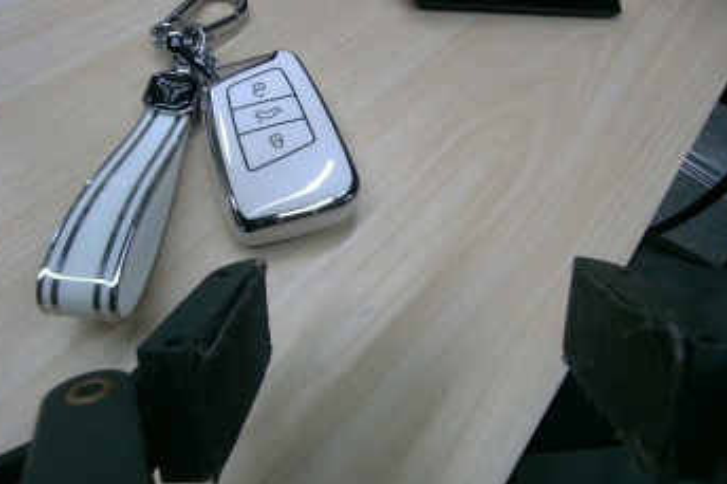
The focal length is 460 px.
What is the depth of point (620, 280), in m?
0.085
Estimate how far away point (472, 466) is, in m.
0.120
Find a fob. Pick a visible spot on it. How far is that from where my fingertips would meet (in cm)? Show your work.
Where the fingertips would meet: at (421, 284), depth ≈ 11.4 cm
Fob: at (288, 176), depth ≈ 13.3 cm
Ahead = object depth - fingertip depth = 13.3 - 11.4 = 1.9 cm
Right of the fingertips ≈ -3.7 cm
Down from the fingertips ≈ -3.0 cm
Total distance = sqrt(ahead^2 + right^2 + down^2) = sqrt(1.9^2 + (-3.7)^2 + (-3.0)^2) = 5.1 cm
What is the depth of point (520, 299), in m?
0.146
